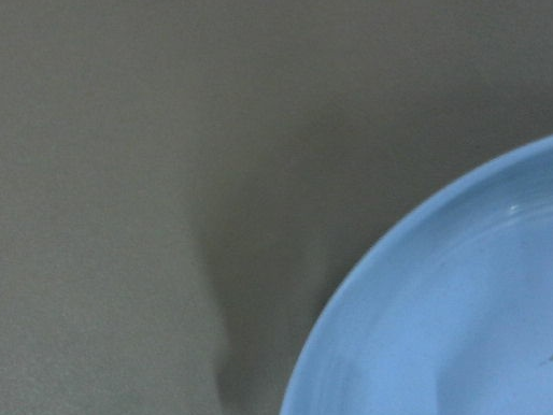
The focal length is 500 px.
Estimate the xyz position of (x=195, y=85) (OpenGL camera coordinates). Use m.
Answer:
(-0.023, 0.035, -0.144)

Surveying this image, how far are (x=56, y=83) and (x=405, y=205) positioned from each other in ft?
0.357

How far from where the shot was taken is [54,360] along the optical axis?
0.159 metres

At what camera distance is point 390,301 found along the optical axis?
0.504 ft

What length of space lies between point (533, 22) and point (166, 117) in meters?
0.111

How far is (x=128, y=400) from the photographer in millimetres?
163

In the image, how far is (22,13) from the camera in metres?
0.138

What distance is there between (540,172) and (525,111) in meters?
0.021

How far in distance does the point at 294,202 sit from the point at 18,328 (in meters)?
0.094

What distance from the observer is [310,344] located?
0.496ft

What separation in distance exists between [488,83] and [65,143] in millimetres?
126

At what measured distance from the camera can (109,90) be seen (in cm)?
14.3

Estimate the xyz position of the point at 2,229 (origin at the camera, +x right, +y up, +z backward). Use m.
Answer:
(-0.082, -0.007, -0.150)

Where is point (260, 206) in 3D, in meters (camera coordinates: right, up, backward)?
(-0.005, 0.000, -0.152)

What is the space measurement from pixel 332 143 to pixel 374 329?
0.059 meters

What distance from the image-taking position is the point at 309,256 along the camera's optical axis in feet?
0.511

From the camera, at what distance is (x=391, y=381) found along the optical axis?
0.525 feet

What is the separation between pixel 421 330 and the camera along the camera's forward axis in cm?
15.7
